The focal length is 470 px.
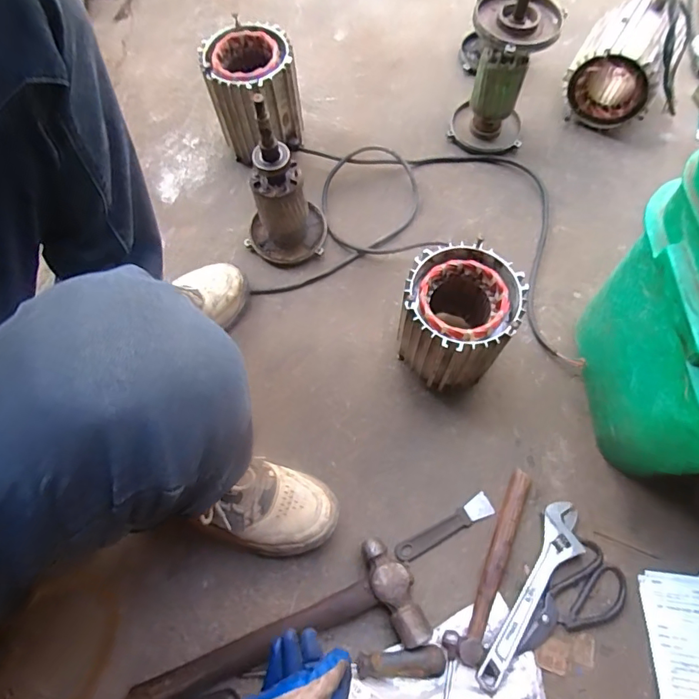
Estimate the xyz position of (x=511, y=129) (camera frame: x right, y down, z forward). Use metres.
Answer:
(0.303, -0.413, 0.877)

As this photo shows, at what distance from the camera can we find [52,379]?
0.666ft

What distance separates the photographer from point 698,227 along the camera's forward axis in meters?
0.430

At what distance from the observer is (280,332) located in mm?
752

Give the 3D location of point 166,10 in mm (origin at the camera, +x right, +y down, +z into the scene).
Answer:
(-413, -764, 1056)

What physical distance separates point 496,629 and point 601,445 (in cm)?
28.3

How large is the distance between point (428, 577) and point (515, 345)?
0.359 m

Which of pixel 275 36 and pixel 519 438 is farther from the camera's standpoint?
pixel 275 36

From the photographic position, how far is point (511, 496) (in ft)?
2.106

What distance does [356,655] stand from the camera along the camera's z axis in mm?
571

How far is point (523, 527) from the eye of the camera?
630 millimetres

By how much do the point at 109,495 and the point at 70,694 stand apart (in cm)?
54.5

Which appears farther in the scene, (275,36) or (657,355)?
(275,36)

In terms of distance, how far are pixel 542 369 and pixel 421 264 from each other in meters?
0.277

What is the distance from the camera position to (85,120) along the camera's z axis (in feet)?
1.388

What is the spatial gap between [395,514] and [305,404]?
20.5 cm

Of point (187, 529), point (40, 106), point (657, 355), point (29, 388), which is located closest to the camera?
point (29, 388)

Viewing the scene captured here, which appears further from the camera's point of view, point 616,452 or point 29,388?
point 616,452

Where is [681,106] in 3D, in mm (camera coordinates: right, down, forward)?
(635, -465, 897)

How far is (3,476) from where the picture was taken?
214 millimetres

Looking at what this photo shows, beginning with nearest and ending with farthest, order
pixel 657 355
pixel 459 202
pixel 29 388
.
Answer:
pixel 29 388
pixel 657 355
pixel 459 202

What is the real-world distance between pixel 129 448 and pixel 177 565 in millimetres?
493

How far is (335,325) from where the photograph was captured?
747 mm
